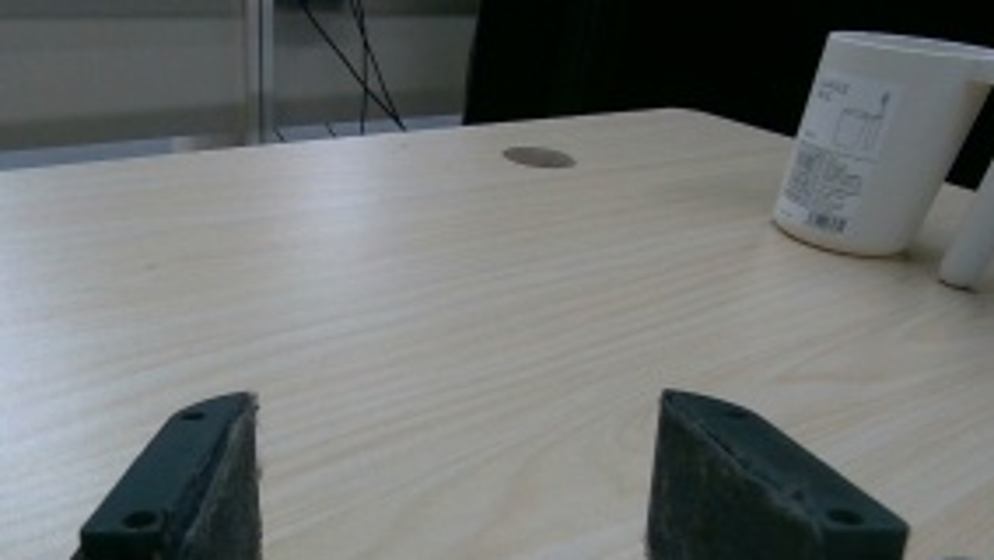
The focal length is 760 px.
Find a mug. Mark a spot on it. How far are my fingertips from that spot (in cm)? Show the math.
Where the fingertips would meet: at (464, 442), depth: about 11.4 cm
Mug: at (862, 138), depth: about 36.3 cm
Forward = object depth - fingertip depth = 36.3 - 11.4 = 24.9 cm
Right of the fingertips: about 21.4 cm
Down from the fingertips: about -13.0 cm
Distance = sqrt(forward^2 + right^2 + down^2) = sqrt(24.9^2 + 21.4^2 + (-13.0)^2) = 35.3 cm
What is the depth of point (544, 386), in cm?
26.4
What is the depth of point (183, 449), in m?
0.08
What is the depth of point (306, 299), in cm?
30.4
